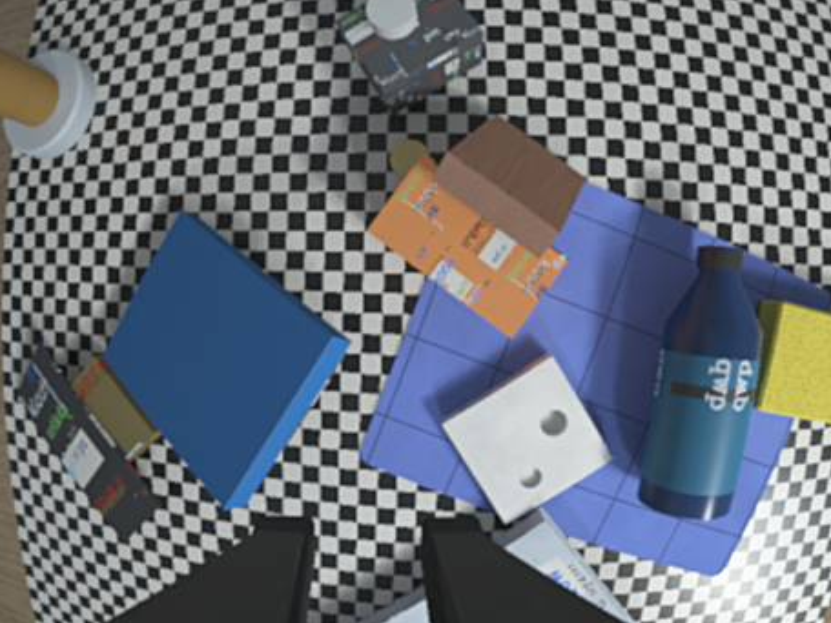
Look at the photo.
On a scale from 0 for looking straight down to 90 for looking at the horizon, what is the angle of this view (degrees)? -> around 5°
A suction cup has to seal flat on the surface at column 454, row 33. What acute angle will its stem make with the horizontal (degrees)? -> around 89°
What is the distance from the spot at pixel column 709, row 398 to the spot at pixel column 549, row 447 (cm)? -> around 10 centimetres
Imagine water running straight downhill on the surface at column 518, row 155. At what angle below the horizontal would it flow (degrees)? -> around 52°
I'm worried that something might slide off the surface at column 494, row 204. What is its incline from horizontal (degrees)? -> around 38°
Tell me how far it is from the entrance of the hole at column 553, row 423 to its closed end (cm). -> around 1 centimetre
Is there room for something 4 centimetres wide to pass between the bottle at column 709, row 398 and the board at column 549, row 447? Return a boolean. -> false
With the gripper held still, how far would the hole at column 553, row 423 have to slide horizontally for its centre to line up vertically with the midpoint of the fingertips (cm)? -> around 8 centimetres
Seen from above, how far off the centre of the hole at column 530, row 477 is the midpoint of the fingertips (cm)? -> around 10 centimetres
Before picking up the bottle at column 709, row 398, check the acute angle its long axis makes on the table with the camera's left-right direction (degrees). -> around 84°
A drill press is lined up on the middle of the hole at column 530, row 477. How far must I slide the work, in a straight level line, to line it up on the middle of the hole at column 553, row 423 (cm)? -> around 4 centimetres
